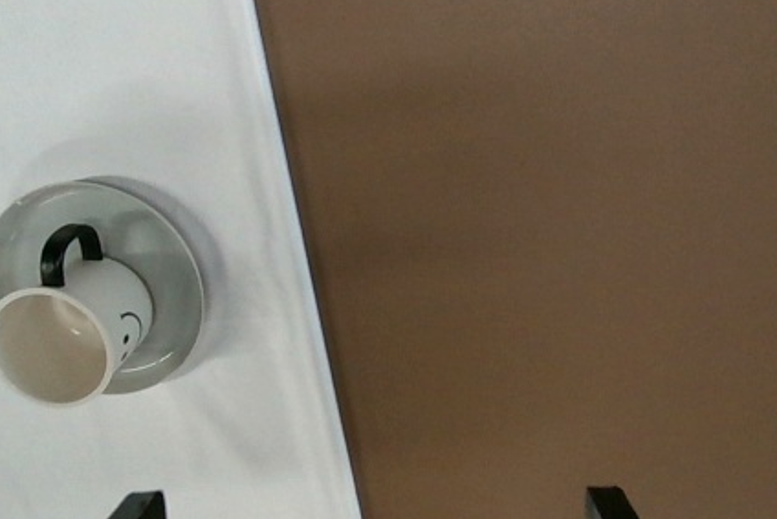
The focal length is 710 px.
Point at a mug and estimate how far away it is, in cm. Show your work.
Pixel: (52, 345)
Edge pixels: (17, 388), (117, 262)
Size in pixels = sqrt((117 - 17)^2 + (388 - 262)^2) = 161 px
True size: about 11.6 cm
Depth = focal length * true size / size in pixels = 710 * 11.6 / 161 = 51.2 cm
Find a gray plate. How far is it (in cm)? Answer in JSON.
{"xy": [147, 219], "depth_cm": 56.2}
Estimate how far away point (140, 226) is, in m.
0.564
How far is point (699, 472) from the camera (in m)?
0.602
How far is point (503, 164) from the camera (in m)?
0.534
